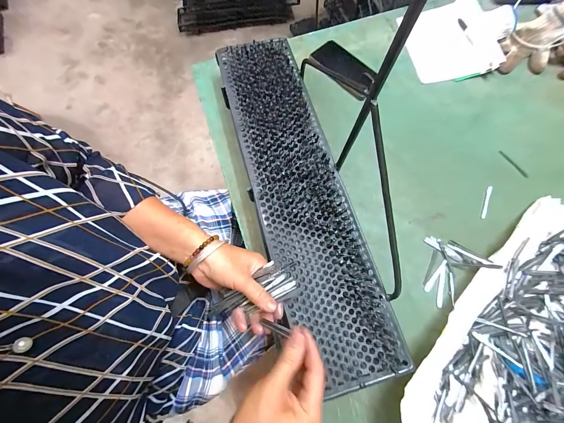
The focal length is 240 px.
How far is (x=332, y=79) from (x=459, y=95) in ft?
0.912

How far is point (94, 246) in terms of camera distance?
0.227 m

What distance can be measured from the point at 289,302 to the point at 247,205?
192 millimetres

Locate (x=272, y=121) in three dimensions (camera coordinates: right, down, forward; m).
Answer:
(-0.016, -0.152, 0.414)

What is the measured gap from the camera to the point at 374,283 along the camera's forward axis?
34.6 centimetres

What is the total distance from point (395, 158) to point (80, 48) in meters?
1.840

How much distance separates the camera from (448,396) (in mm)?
349

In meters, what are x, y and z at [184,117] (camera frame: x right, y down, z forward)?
(-0.495, -0.477, 1.236)

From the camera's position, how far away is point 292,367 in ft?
0.832

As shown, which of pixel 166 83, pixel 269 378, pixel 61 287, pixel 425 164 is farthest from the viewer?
pixel 166 83

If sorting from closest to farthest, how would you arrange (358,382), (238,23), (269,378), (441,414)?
(269,378) < (358,382) < (441,414) < (238,23)

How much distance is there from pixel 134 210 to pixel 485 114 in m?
0.687

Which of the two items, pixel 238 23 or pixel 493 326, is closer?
pixel 493 326

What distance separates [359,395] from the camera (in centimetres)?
36.7

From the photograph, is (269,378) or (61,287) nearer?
(61,287)

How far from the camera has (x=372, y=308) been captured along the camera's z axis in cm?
33.6

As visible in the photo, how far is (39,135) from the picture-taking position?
24.2 centimetres

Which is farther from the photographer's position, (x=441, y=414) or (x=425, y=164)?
(x=425, y=164)

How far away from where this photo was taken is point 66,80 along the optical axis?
1397mm

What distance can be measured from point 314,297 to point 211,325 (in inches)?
7.03

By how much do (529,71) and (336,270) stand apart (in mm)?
655

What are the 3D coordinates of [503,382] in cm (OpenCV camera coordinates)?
(31.5, 24.3, 34.7)

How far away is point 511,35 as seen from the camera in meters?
0.560
